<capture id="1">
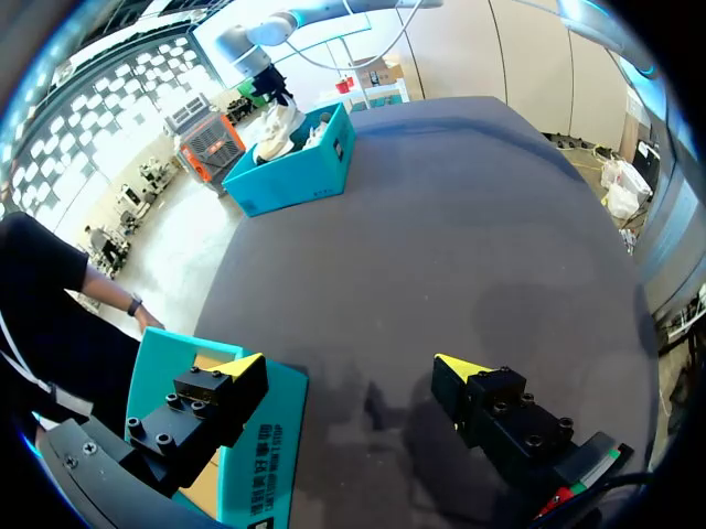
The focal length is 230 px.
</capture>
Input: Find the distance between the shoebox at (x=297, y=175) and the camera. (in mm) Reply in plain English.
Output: The z-distance from the camera to the shoebox at (x=297, y=175) is 504 mm.
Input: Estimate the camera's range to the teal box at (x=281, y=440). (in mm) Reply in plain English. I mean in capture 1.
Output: From the look of it, the teal box at (x=281, y=440) is 231 mm from the camera.
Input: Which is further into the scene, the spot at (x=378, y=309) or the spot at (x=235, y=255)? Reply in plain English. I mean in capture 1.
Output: Of the spot at (x=378, y=309) and the spot at (x=235, y=255), the one farther from the camera is the spot at (x=235, y=255).
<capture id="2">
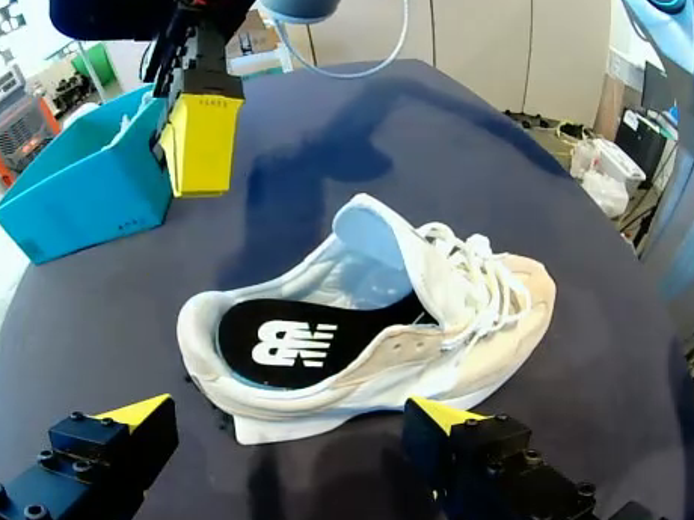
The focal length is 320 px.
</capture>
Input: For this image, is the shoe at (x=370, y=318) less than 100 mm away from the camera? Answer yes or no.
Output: no
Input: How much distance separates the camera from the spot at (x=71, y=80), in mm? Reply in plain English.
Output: From the lens, the spot at (x=71, y=80) is about 3934 mm away.
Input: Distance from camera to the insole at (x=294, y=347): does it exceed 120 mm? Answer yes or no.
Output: yes
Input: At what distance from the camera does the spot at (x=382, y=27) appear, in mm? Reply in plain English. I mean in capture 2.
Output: Along the camera's viewing axis, the spot at (x=382, y=27) is 1696 mm out.
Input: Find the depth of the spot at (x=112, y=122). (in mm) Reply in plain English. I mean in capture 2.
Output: Seen from the camera, the spot at (x=112, y=122) lies at a depth of 546 mm.
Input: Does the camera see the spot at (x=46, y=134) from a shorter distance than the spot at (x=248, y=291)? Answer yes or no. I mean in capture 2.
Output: no
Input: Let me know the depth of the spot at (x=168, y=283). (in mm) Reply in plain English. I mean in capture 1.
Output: The spot at (x=168, y=283) appears at a camera distance of 2265 mm.
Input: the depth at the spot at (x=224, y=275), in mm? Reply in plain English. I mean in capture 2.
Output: The distance from the camera to the spot at (x=224, y=275) comes out to 323 mm.
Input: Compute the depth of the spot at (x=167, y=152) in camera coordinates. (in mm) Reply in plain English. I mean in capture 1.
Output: The spot at (x=167, y=152) has a depth from the camera of 4927 mm.
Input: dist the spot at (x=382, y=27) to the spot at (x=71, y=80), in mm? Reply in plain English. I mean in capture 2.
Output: The spot at (x=71, y=80) lies at a distance from the spot at (x=382, y=27) of about 6579 mm.
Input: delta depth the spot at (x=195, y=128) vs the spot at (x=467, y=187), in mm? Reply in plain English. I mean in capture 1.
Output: The additional distance from the camera to the spot at (x=195, y=128), beyond the spot at (x=467, y=187), is 1670 mm.
